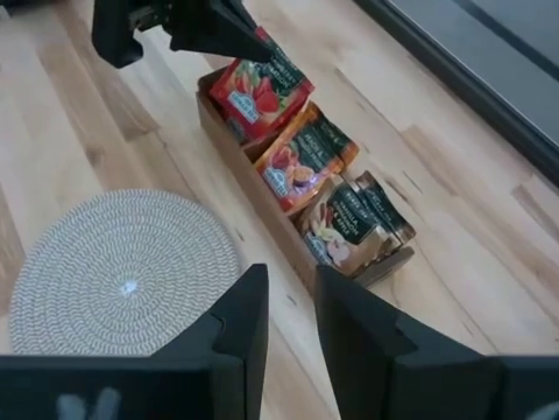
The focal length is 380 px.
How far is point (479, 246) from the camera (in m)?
0.358
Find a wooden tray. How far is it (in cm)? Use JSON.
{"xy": [281, 228], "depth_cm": 33.2}
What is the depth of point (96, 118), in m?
0.420
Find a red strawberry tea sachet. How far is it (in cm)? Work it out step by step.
Position in the image: (260, 91)
Edges: (232, 63), (285, 122)
Apparent size = sqrt((285 - 232)^2 + (122 - 63)^2) = 79 px
Actual size ≈ 7.2 cm
Distance = focal length * actual size / apparent size = 380 * 7.2 / 79 = 34.6 cm
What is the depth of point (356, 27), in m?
0.490
